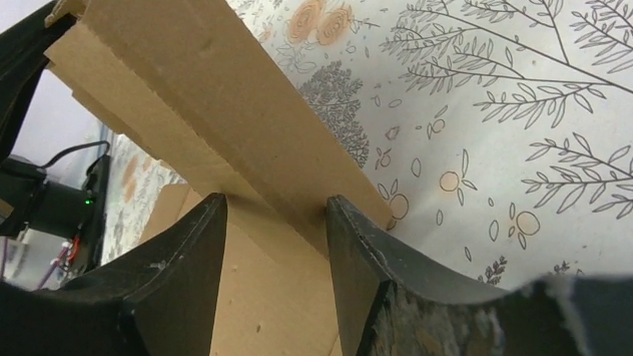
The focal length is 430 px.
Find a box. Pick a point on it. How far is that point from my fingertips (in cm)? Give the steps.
Where the fingertips would meet: pixel (275, 204), depth ≈ 14.9 cm
Box: pixel (162, 63), depth ≈ 11.6 cm
Forward = object depth - fingertip depth = 11.6 - 14.9 = -3.3 cm
Right of the fingertips ≈ -3.0 cm
Down from the fingertips ≈ -4.2 cm
Distance = √(forward² + right² + down²) = √((-3.3)² + (-3.0)² + (-4.2)²) = 6.1 cm
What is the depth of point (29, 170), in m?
0.49
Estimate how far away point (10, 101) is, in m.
0.16
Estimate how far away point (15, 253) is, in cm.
67.9
